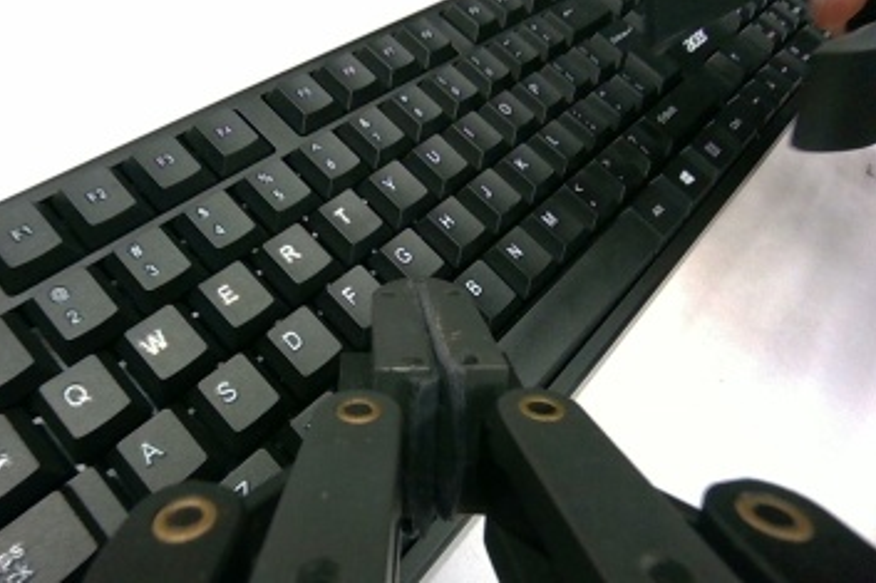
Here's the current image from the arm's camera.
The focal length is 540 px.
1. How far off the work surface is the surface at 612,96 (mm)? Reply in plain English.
Measured up from the work surface, the surface at 612,96 is at 21mm.
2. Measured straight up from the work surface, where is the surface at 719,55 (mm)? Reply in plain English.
The surface at 719,55 is 19mm above the work surface.
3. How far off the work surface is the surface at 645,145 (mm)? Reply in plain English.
Measured up from the work surface, the surface at 645,145 is at 20mm.
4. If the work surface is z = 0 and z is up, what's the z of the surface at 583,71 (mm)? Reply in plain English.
The surface at 583,71 is 22mm above the work surface.
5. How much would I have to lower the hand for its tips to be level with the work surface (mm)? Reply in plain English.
The fingertips are 39mm off the work surface.
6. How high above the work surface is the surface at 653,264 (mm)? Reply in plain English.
The surface at 653,264 is 15mm above the work surface.
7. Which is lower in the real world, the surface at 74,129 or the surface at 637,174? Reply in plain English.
Of the surface at 74,129 and the surface at 637,174, the surface at 74,129 is lower.
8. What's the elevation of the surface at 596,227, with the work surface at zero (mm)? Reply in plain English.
The surface at 596,227 is 17mm above the work surface.
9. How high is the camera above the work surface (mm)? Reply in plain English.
The lens's height over the work surface is 136mm.
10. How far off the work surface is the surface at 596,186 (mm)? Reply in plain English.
Measured up from the work surface, the surface at 596,186 is at 20mm.
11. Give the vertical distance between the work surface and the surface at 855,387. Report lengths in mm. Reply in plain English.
Relative to the work surface, the height of the surface at 855,387 is 0mm.
